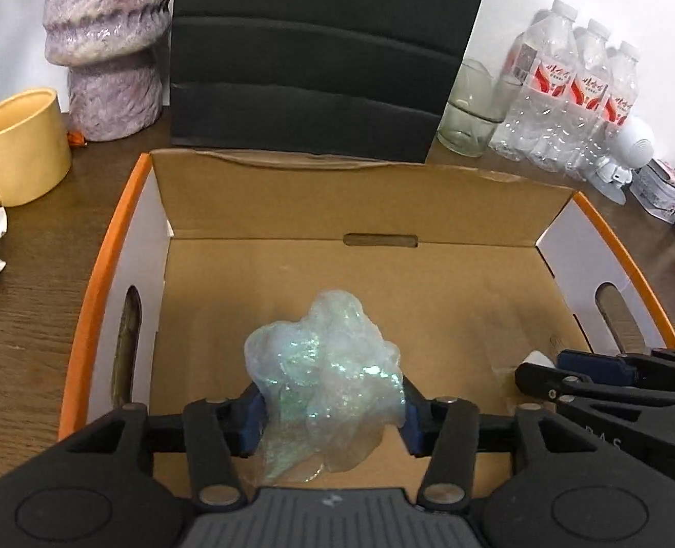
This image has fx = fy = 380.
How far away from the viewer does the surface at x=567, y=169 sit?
0.479 metres
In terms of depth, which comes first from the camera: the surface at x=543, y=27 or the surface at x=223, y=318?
the surface at x=223, y=318
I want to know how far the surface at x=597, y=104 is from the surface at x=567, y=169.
0.119 metres
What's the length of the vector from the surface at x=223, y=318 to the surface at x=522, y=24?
0.472 metres
